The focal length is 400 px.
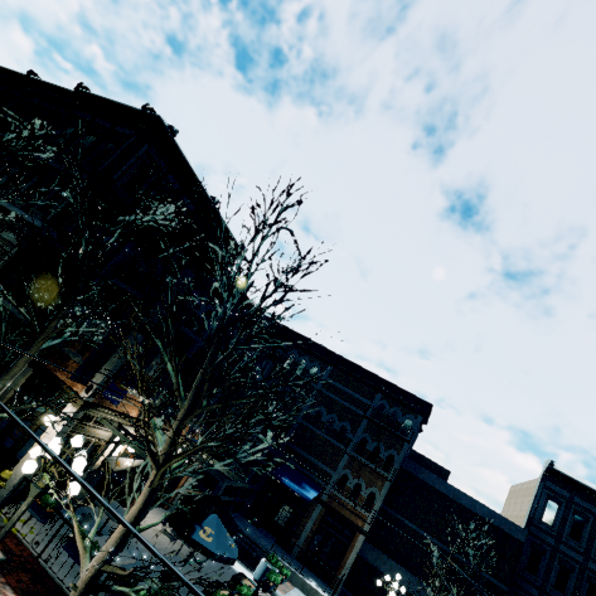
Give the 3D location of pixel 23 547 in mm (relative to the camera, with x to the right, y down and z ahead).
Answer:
(-7179, 6582, 11593)

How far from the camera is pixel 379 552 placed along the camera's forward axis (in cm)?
2544

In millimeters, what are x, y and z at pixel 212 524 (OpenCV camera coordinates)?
(-2693, 7372, 13760)

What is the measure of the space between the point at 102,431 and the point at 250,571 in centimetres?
1070

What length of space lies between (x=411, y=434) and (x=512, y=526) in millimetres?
7894

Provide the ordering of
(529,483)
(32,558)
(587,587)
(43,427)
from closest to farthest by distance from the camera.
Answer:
1. (32,558)
2. (43,427)
3. (587,587)
4. (529,483)

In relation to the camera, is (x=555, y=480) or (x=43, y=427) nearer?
(x=43, y=427)

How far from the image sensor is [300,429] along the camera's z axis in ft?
91.8

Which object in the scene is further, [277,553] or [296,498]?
[296,498]

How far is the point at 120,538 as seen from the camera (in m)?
7.66

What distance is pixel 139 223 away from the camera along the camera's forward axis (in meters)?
12.3

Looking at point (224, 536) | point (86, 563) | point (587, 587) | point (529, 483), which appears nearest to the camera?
point (86, 563)

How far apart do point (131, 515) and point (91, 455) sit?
8801 millimetres

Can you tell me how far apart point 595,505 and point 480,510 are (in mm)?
7288

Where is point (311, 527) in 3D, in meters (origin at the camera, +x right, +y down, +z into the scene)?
(1.01, 13.87, 25.14)

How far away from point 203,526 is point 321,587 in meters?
13.1

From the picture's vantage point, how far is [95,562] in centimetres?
761

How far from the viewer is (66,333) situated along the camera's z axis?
1157cm

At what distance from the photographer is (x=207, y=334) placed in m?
17.2

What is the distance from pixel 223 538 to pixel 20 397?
8.14 metres

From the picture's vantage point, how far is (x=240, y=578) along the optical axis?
55.3 ft

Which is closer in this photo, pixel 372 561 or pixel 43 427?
pixel 43 427

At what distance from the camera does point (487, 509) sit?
25104 mm
